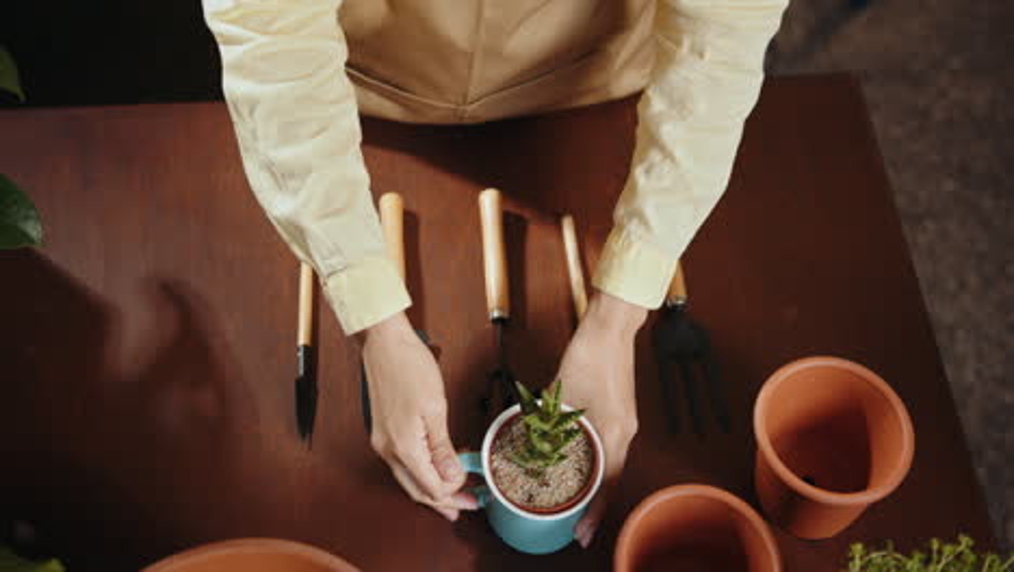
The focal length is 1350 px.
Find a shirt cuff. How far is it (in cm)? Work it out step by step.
Pixel: (367, 293)
Endpoints: (332, 306), (401, 280)
Apparent size = √((401 - 332)² + (306 - 280)²) = 74 px
Real size ≈ 6.5 cm
Distance from the camera = focal length · real size / apparent size = 1350 · 6.5 / 74 = 118.6 cm
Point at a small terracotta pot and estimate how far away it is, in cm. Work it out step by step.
Pixel: (828, 445)
Endpoints: (800, 536), (852, 362)
Apparent size = √((852 - 800)² + (536 - 362)²) = 182 px
Real size ≈ 14.9 cm
Distance from the camera = focal length · real size / apparent size = 1350 · 14.9 / 182 = 110.5 cm
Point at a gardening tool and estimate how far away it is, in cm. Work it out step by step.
Pixel: (399, 261)
Endpoints: (369, 432), (397, 193)
Apparent size = √((397 - 369)² + (432 - 193)²) = 241 px
Real size ≈ 22.7 cm
Distance from the camera = focal length · real size / apparent size = 1350 · 22.7 / 241 = 127.2 cm
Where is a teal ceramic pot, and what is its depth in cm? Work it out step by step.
Pixel: (521, 518)
Endpoints: (462, 453), (573, 538)
Apparent size = √((573 - 462)² + (538 - 453)²) = 140 px
Real size ≈ 11.3 cm
Distance from the camera = focal length · real size / apparent size = 1350 · 11.3 / 140 = 109.0 cm
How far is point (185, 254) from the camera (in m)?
1.279
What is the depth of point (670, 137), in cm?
124.3
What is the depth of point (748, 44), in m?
1.240
